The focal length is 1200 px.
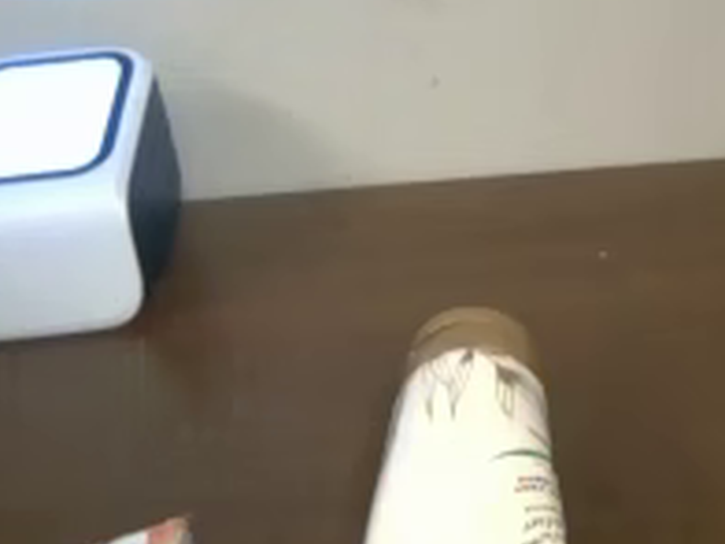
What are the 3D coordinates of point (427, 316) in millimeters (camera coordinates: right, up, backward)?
(29, -19, -514)

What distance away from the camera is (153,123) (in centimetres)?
59.5

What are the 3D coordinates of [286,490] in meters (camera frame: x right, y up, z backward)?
(-0.024, -0.075, -0.425)

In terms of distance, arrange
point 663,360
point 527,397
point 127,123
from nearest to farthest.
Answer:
point 527,397 < point 663,360 < point 127,123

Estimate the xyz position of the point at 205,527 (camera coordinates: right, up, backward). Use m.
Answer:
(-0.049, -0.084, -0.415)

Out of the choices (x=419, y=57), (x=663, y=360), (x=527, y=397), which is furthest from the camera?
(x=419, y=57)

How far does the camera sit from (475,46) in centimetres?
60.9

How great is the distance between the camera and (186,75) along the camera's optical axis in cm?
64.6

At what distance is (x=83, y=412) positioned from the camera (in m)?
0.50

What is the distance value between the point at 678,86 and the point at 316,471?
0.965 ft

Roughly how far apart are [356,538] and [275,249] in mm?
234

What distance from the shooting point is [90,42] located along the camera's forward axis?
25.45 inches

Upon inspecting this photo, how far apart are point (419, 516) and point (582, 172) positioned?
0.33m

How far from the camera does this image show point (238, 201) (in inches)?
26.11

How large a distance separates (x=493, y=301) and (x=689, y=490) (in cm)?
15.9

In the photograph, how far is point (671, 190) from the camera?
584 mm

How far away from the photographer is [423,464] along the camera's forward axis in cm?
34.9

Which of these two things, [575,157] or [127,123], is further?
[575,157]

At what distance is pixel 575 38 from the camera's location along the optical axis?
0.60 metres

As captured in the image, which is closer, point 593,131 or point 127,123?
point 127,123

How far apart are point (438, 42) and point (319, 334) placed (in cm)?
17.8

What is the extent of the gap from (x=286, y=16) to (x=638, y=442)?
311mm
